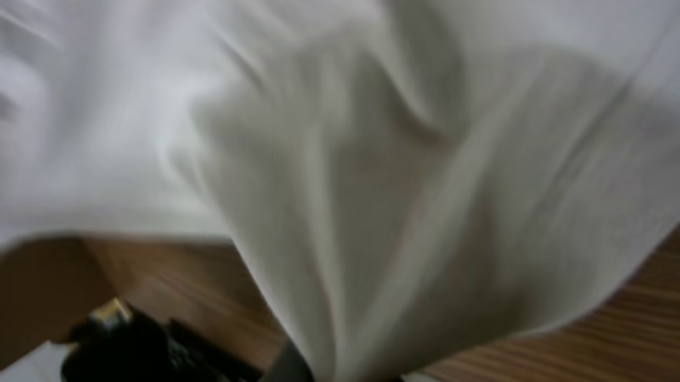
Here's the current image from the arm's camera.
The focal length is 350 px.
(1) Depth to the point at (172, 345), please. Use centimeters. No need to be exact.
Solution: Somewhere near 53 centimeters.
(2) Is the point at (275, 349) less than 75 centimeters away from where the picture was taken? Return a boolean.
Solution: True
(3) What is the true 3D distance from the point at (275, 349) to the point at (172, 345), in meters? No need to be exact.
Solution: Just about 0.29 meters.
